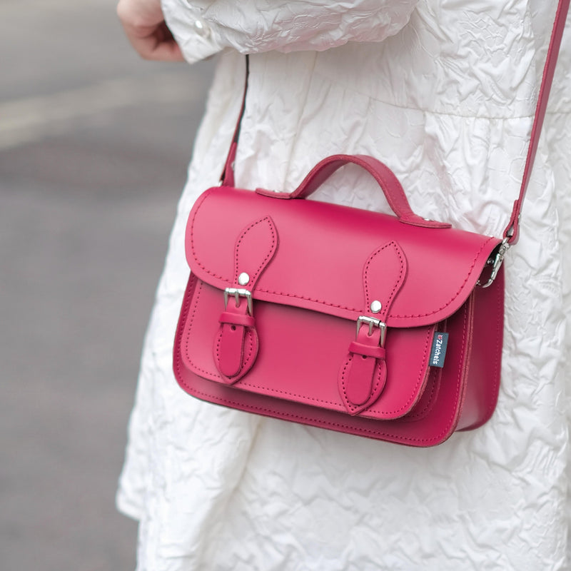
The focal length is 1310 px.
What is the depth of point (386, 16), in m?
0.934
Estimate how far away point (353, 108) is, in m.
1.031
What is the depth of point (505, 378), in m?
1.019
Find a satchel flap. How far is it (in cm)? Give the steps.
Position in the image: (333, 258)
Endpoints: (188, 234), (477, 279)
Size in pixels = sqrt((477 - 188)**2 + (279 - 234)**2) = 292 px
Real size ~ 22.5 cm
Distance from the camera = focal length * real size / size in pixels = 1310 * 22.5 / 292 = 100.9 cm
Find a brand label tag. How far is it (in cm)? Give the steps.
Position in the image: (439, 349)
Endpoints: (435, 366), (442, 332)
Size in pixels = sqrt((442 - 435)**2 + (366 - 332)**2) = 35 px
Real size ~ 2.5 cm
Distance from the camera = focal length * real size / size in pixels = 1310 * 2.5 / 35 = 93.6 cm
